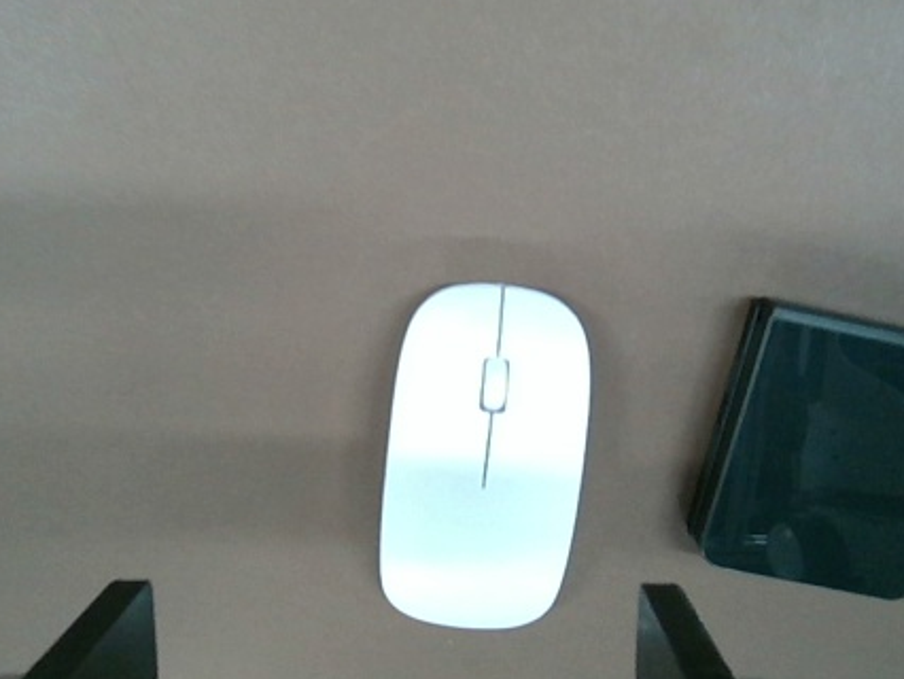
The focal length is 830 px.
gripper move toward the mouse at (x=487, y=450) - Right: 21 millimetres, up: 19 millimetres and forward: 74 millimetres
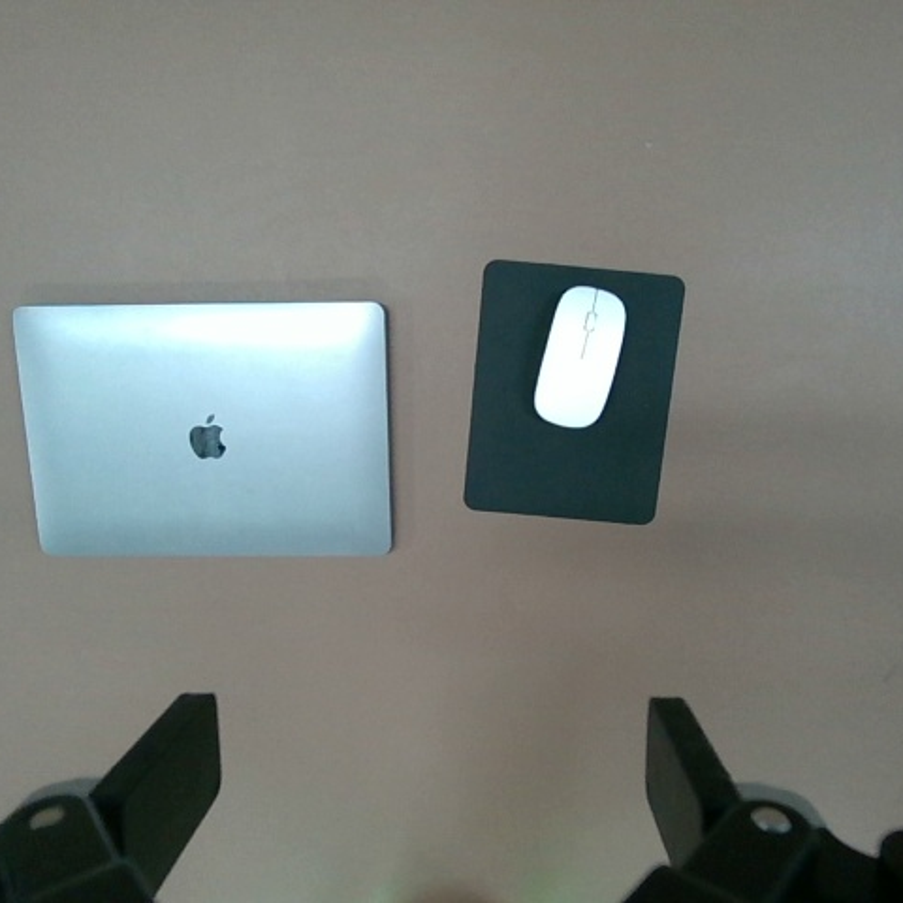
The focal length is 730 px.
gripper move toward the mouse at (x=582, y=348) - Right: 92 millimetres, up: 113 millimetres and forward: 423 millimetres
